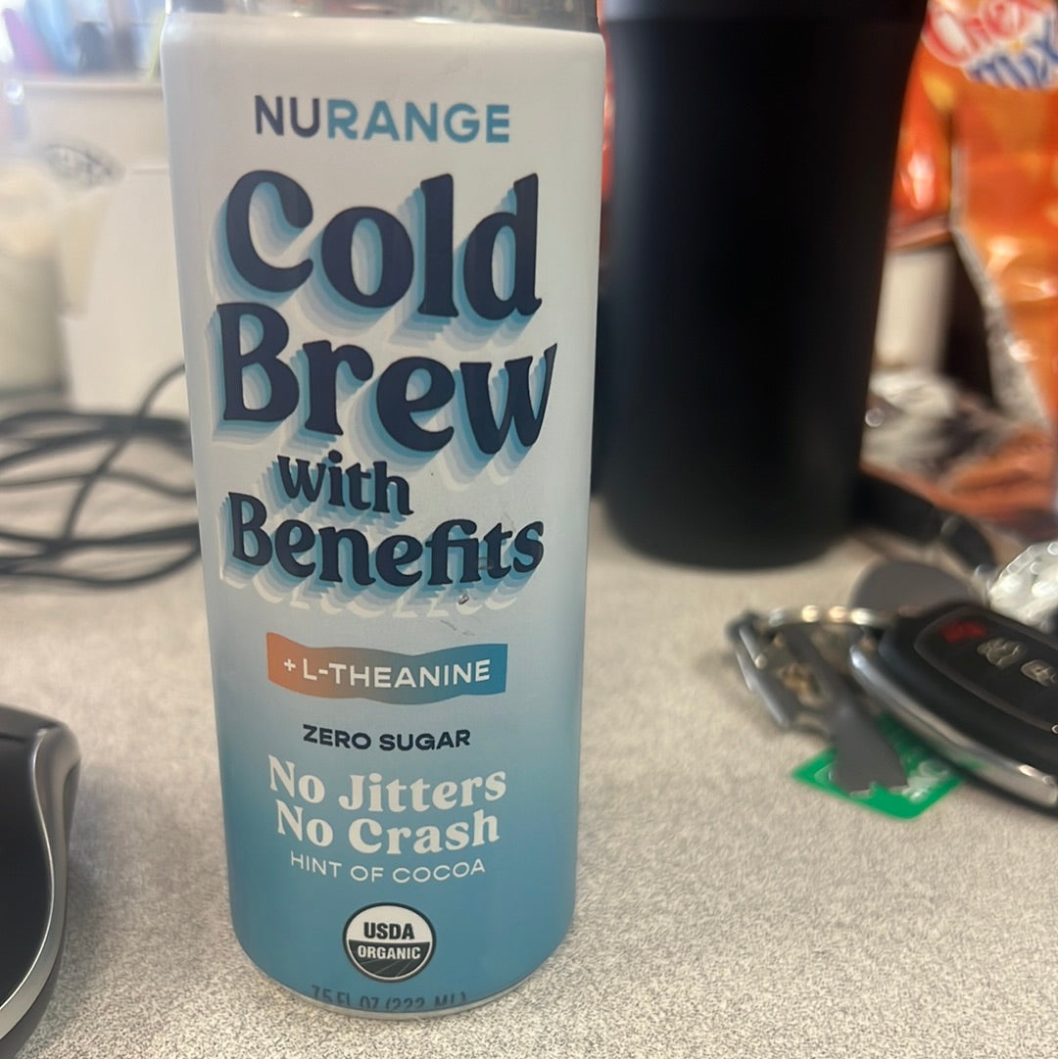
The camera sees the metal key @ <818, 685> at a depth of 33 centimetres.
As far as I can tell, the beverage can @ <392, 479> is 23 centimetres from the camera.
The estimated depth of the green plastic card @ <899, 797> from the camera is 30 centimetres.
The segment joining the key ring @ <827, 616> and the beverage can @ <392, 479> has a length of 14 centimetres.
The camera sees the key ring @ <827, 616> at a depth of 34 centimetres.
Of the spot at pixel <382, 242> and the spot at pixel <1010, 285>, the camera is farther from the spot at pixel <1010, 285>.
